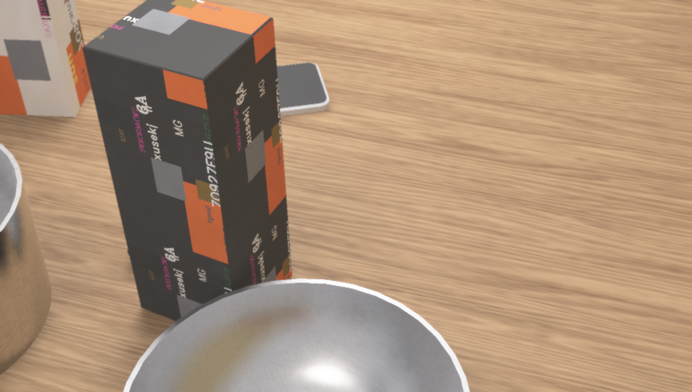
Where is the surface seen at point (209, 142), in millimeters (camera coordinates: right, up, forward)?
(-72, 28, 486)

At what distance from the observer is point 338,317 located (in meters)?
0.557

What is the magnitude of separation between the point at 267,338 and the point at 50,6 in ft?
1.122

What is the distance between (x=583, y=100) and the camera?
2.613ft

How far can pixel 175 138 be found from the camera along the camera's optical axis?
496 mm

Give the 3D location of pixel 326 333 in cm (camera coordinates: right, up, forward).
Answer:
(-1.2, -8.3, 55.9)

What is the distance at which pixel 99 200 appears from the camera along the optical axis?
702 millimetres

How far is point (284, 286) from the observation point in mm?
554

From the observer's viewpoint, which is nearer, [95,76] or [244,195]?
[95,76]

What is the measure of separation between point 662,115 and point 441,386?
1.252 ft

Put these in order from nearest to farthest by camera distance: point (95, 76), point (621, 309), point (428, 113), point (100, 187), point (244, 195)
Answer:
point (95, 76) < point (244, 195) < point (621, 309) < point (100, 187) < point (428, 113)

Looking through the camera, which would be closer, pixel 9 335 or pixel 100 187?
pixel 9 335

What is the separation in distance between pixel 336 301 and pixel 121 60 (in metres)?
0.190

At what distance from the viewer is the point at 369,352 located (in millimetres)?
551

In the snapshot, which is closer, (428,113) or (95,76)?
(95,76)

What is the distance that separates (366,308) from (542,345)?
0.121 meters

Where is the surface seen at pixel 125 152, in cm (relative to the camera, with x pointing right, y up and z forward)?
(-12.5, 2.5, 52.3)

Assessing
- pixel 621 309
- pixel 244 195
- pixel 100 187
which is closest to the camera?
pixel 244 195

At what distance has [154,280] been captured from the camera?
587mm

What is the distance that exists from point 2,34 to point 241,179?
32.6 centimetres

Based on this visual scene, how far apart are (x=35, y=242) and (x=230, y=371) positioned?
155 millimetres

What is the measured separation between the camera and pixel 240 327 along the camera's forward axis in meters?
0.553

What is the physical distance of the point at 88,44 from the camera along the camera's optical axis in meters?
0.488
